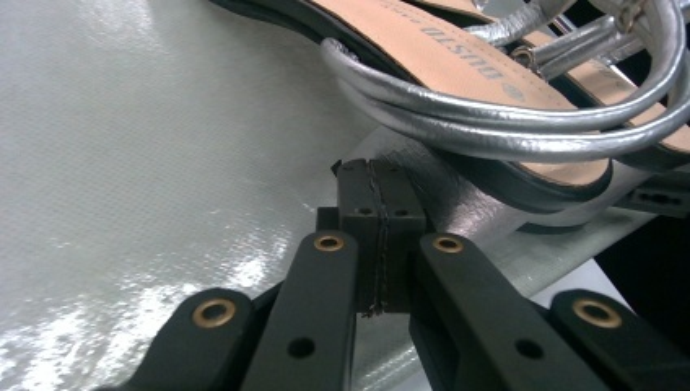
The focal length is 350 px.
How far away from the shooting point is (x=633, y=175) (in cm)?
14.8

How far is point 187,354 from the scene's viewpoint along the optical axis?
0.055 m

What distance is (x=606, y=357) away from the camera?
0.173ft

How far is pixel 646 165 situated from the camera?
0.474 ft

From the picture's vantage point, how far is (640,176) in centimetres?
14.9

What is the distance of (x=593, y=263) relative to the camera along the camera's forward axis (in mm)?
461

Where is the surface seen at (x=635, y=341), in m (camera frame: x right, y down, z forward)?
(0.046, 0.023, 0.055)

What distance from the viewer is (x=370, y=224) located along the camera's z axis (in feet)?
0.288

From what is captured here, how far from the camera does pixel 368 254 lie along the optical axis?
8.7cm

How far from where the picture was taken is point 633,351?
53 millimetres

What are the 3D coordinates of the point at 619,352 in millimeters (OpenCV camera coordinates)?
(42, 24, 53)

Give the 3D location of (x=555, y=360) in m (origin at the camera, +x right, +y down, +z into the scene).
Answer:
(0.030, 0.023, 0.049)
